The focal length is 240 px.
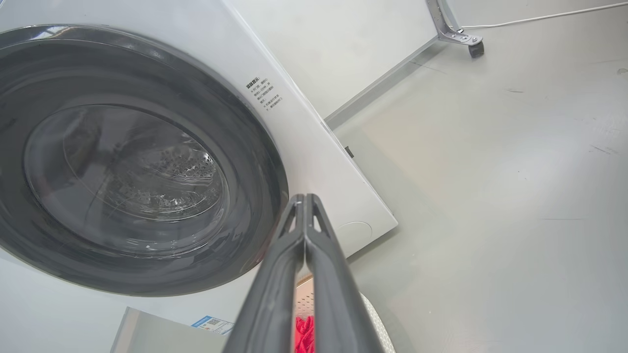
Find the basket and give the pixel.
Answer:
(375,313)

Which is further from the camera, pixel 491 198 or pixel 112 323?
pixel 112 323

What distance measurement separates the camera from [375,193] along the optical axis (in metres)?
0.497

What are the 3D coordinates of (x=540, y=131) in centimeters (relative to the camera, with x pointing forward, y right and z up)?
(52.0, 50.6, 14.4)

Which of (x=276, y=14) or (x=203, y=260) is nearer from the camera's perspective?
(x=203, y=260)

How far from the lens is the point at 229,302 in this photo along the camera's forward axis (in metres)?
0.601

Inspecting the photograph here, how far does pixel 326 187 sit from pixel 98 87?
35.2cm

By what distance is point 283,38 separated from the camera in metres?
0.817

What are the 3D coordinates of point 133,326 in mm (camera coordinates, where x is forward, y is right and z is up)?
(1127, -876, -635)

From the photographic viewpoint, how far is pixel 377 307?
52.3 centimetres

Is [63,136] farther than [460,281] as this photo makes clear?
No

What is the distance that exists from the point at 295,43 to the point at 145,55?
26.87 inches

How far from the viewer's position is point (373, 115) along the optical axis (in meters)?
1.015

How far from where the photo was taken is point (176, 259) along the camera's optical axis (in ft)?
1.601

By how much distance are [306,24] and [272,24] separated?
4.47 inches

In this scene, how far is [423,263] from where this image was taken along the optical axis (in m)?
0.516

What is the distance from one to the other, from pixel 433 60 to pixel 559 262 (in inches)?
34.98

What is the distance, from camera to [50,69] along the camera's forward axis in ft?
0.837
